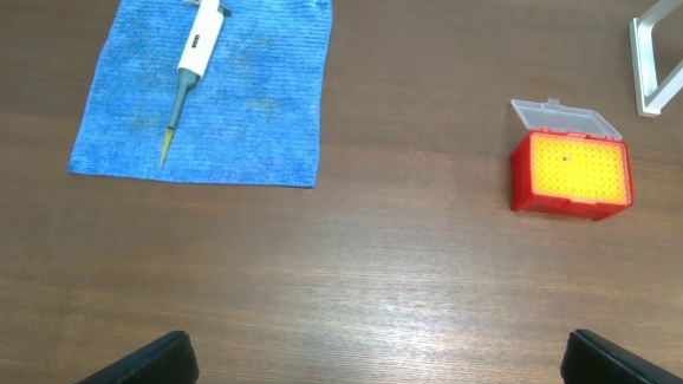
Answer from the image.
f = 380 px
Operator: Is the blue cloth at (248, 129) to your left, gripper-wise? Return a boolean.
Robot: true
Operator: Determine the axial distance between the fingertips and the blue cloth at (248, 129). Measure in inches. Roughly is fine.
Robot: The blue cloth at (248, 129) is 16 in ahead.
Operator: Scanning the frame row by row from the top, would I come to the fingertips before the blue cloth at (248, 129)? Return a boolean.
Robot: False.
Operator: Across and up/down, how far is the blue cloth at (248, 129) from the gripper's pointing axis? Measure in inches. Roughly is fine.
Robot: The gripper should go 7 in to the left and 2 in down.
